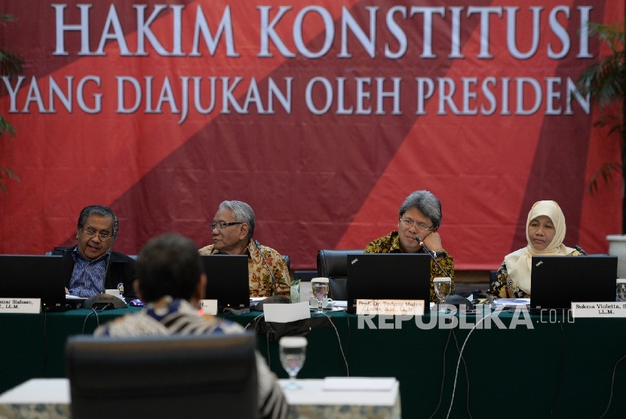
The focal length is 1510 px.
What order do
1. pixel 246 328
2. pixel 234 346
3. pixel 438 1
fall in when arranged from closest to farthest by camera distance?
1. pixel 234 346
2. pixel 246 328
3. pixel 438 1

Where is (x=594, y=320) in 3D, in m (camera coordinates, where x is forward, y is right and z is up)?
(5.71, 1.06, -0.42)

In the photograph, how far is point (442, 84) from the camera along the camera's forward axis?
392 inches

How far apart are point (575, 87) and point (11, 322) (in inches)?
203

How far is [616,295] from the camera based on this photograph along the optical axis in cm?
594

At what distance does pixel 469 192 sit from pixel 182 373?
755cm

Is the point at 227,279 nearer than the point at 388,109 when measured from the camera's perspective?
Yes

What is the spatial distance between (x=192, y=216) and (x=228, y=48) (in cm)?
115

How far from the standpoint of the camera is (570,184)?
32.6 feet

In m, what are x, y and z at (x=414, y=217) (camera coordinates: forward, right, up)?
(7.27, 0.49, -0.04)

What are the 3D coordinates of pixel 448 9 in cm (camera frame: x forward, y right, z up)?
(988, 89, 131)

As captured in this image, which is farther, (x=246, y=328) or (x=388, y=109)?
(x=388, y=109)

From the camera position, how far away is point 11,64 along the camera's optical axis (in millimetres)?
9781

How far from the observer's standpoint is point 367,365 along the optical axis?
5.71 m

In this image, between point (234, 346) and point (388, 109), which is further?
point (388, 109)

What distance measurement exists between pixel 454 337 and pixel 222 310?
0.89m

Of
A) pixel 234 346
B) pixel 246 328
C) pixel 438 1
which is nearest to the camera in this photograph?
pixel 234 346

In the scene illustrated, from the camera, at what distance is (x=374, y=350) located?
5.71m

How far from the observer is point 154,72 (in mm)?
10023

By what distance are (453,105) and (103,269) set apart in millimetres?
3439

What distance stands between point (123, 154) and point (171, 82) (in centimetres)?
58

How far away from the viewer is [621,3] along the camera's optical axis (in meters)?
9.84

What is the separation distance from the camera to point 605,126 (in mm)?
9883
